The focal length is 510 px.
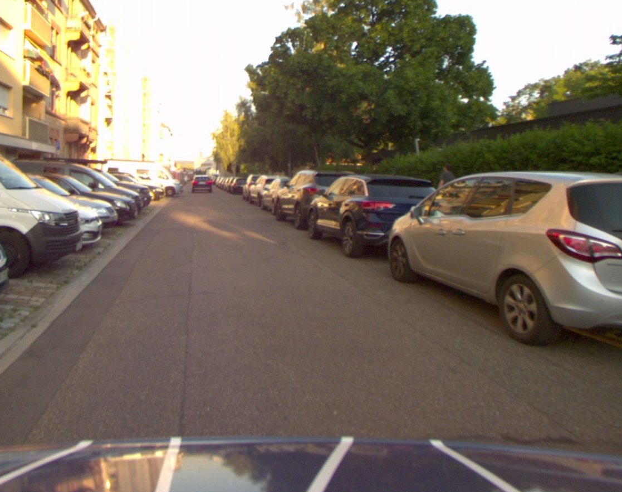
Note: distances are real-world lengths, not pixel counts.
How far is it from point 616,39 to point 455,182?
501 cm

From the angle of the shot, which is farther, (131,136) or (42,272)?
(131,136)

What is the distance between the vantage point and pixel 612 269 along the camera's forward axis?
16.0 ft

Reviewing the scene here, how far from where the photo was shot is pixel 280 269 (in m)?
9.04

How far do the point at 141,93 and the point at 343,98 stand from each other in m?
42.4

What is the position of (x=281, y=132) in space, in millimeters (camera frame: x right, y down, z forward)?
(-2473, -8319, 37586)

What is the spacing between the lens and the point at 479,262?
5.85 metres

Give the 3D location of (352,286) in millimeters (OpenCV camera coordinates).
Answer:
(485, 579, 8084)

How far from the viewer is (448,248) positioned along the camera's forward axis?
21.1 feet

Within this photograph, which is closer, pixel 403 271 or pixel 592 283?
pixel 592 283

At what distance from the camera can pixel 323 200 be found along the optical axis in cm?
1154

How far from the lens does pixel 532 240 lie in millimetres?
5258

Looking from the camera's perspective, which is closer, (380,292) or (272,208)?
(380,292)

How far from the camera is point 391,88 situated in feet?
74.8

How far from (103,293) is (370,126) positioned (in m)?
20.1

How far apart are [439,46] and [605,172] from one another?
14.3 metres

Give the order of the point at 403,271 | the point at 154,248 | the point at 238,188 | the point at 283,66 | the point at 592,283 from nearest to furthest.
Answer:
the point at 592,283, the point at 403,271, the point at 154,248, the point at 283,66, the point at 238,188

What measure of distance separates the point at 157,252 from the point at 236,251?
1.69 meters

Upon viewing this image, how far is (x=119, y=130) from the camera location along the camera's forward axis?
137 ft

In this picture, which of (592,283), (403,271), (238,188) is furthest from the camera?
(238,188)

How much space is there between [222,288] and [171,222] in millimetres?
10055

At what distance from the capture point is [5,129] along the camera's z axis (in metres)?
19.2

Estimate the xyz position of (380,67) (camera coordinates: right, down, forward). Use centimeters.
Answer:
(325, -924, 2720)
